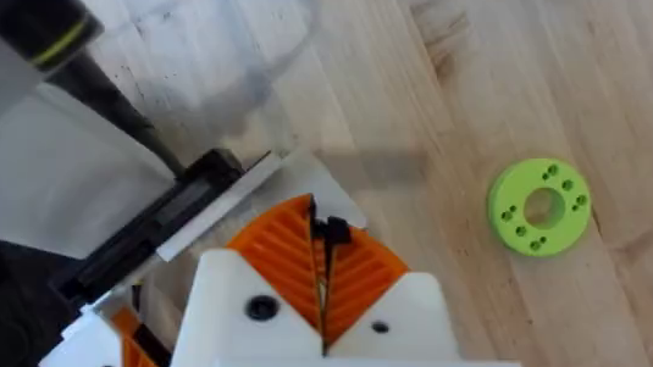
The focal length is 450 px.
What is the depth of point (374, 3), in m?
0.393
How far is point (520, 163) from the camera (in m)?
0.392
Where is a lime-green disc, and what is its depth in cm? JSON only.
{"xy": [542, 238], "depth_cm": 40.1}
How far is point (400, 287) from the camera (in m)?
0.153
